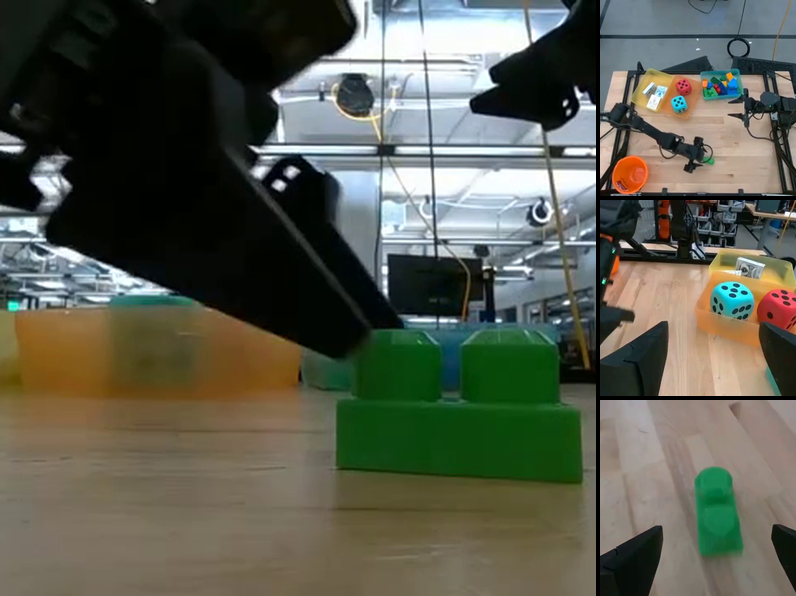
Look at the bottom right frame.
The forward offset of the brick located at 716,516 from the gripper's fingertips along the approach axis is 0.7 in.
